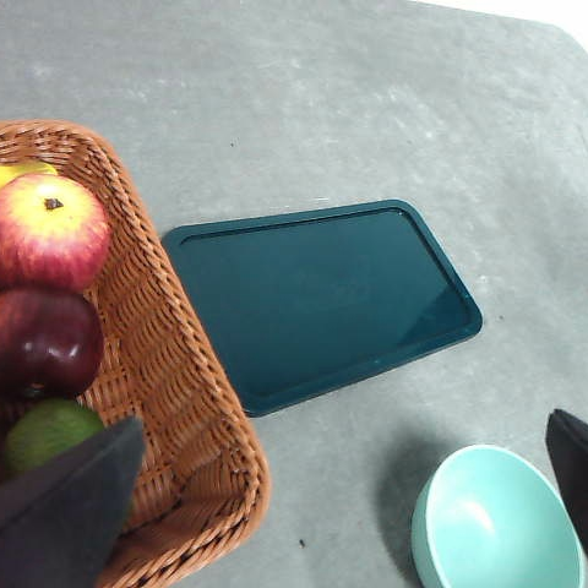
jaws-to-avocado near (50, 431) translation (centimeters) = 15 left / 9 down / 13 forward
